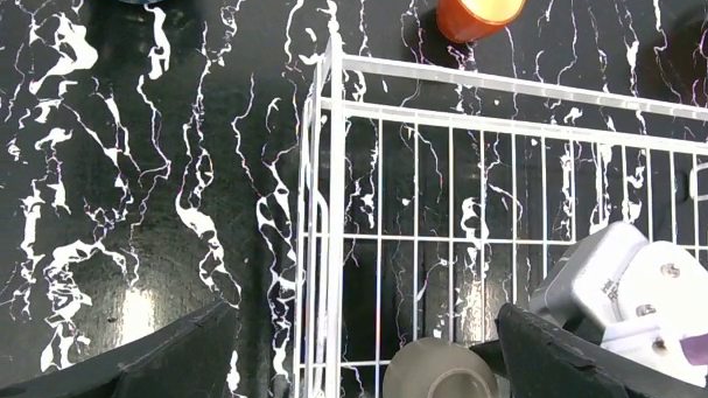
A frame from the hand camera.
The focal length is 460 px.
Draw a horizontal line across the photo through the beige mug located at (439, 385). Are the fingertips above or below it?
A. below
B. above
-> B
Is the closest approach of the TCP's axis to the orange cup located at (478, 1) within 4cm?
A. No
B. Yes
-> A
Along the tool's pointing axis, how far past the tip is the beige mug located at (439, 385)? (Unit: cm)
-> 3.0cm
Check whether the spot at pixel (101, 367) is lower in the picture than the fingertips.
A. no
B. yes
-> B
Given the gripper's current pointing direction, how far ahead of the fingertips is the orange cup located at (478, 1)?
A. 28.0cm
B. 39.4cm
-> A
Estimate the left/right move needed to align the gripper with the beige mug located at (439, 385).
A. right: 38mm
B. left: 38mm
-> A
